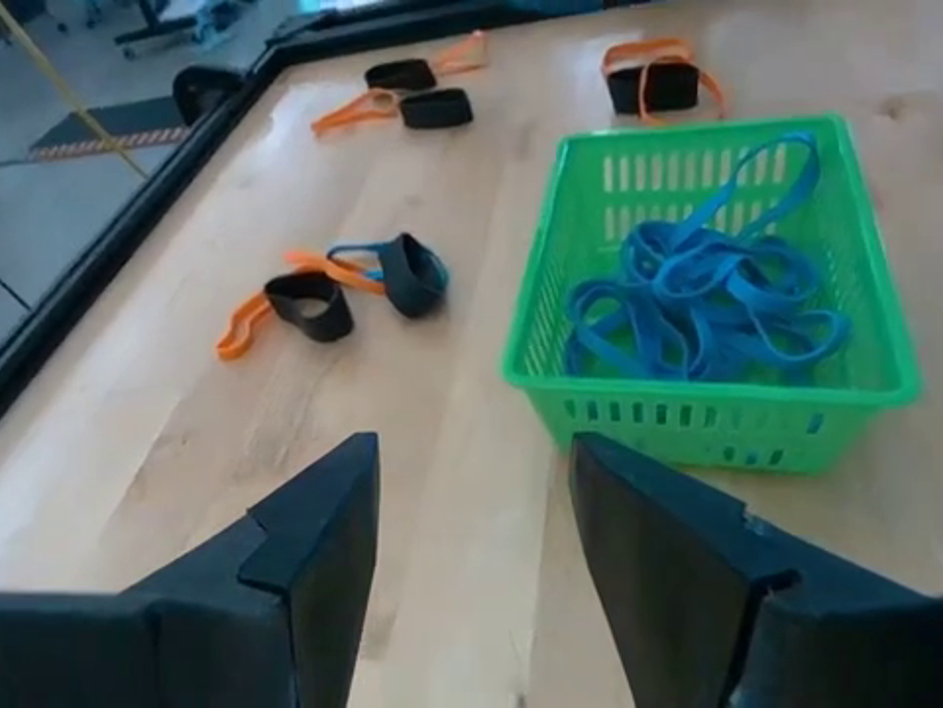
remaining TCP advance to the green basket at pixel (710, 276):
5 in
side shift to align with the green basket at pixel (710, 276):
4 in right
